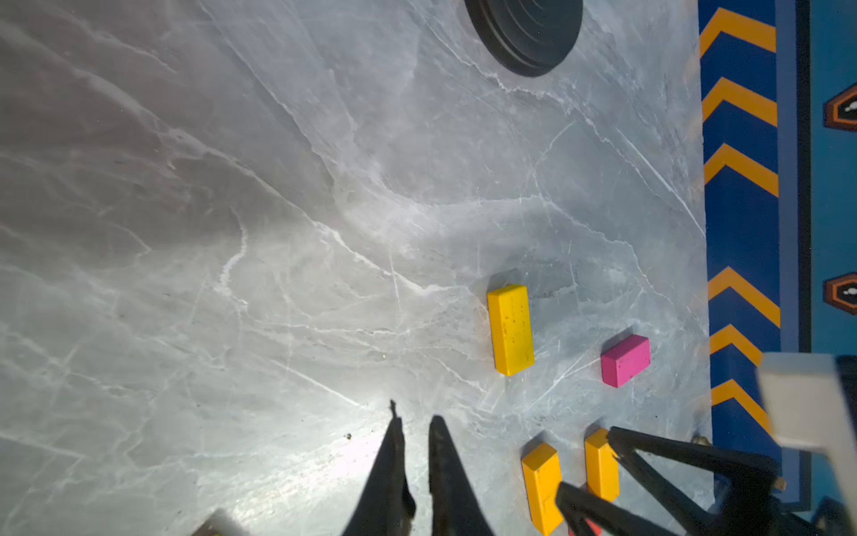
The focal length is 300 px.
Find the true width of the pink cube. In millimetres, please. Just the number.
36
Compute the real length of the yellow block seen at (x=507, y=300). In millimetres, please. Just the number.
64
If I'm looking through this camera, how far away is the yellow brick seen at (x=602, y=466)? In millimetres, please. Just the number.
290
